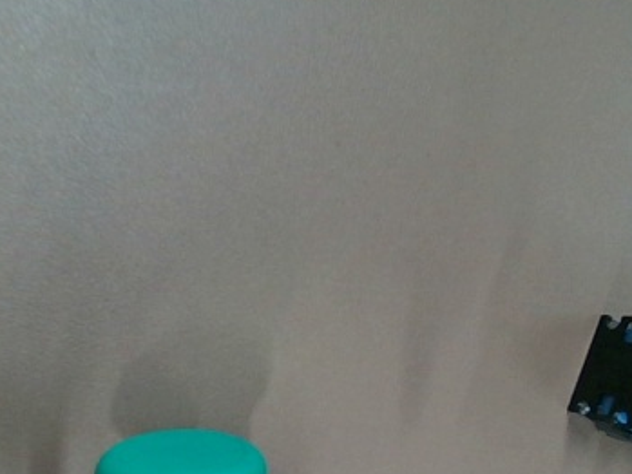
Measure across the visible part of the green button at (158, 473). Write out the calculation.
Actual size ≈ 3.7 cm
Endpoints: (96, 473), (265, 473)
Apparent size = 265 - 96 = 169 px
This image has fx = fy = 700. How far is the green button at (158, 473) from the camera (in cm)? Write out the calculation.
Distance from the camera = focal length × actual size / apparent size = 700 × 3.7 / 169 = 15.3 cm
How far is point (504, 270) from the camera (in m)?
0.203
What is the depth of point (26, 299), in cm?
16.3
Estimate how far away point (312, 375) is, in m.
0.187
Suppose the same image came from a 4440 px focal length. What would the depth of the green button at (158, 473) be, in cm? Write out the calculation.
Distance from the camera = focal length × actual size / apparent size = 4440 × 3.7 / 169 = 97.2 cm
